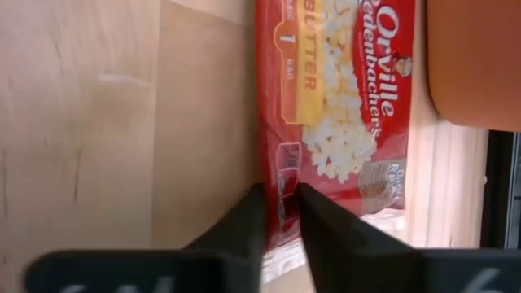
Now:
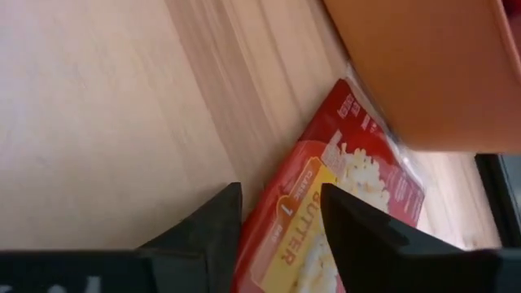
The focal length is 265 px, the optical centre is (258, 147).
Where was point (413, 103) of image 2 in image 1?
[452, 64]
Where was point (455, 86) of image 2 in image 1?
[501, 45]
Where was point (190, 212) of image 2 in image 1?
on the gripper
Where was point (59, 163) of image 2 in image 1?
out of view
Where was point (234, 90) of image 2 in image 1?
out of view
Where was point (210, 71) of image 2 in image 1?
out of view
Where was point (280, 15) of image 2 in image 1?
out of view
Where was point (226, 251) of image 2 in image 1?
on the gripper
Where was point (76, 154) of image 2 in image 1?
out of view
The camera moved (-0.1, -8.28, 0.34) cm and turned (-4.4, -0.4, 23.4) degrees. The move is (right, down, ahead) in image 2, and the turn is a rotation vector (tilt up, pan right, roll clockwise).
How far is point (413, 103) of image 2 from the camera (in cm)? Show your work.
Same point in image 1: (452, 64)
Lens distortion: small
Corrected for the turn = (452, 64) rotated by (4.4, 0.4, -23.4) degrees = (407, -34)
Shift in y = -34 - 103 = -137 px
Pixels from centre = -34 - 147 = -181 px
Depth = (focal length × move down - pixels from centre × move ahead) / shift = (265 × (-8.28) - (-181) × 0.34) / (-137) = (-2194.2 - (-61.54)) / (-137) = -2132.66 / (-137) = 15.6 cm
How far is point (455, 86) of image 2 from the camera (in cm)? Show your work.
Same point in image 1: (501, 45)
Lens distortion: small
Corrected for the turn = (501, 45) rotated by (4.4, 0.4, -23.4) degrees = (448, -74)
Shift in y = -74 - 86 = -160 px
Pixels from centre = -74 - 147 = -221 px
Depth = (focal length × move down - pixels from centre × move ahead) / shift = (265 × (-8.28) - (-221) × 0.34) / (-160) = (-2194.2 - (-75.14)) / (-160) = -2119.06 / (-160) = 13.2 cm
